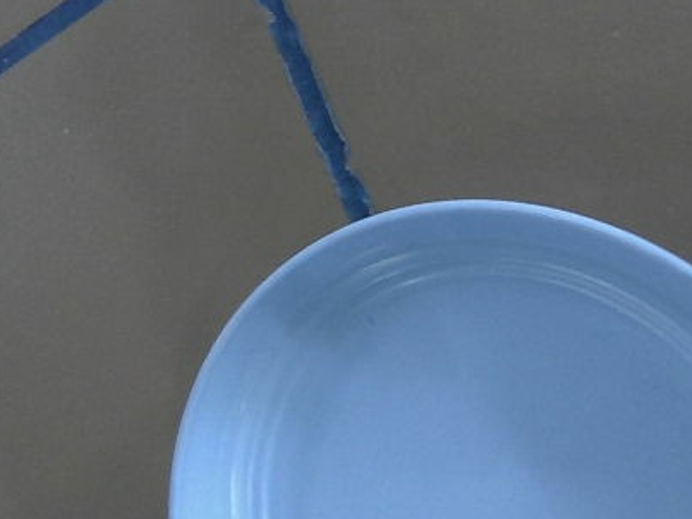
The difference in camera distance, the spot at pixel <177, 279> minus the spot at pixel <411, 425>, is 4.1cm.
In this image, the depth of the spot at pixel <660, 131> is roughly 21.2cm.
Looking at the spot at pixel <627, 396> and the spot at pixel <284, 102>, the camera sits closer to the spot at pixel <627, 396>.
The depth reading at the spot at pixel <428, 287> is 23.8cm.
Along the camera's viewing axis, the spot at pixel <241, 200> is 27.5cm out.
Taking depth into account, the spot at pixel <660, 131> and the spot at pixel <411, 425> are 11.5cm apart.
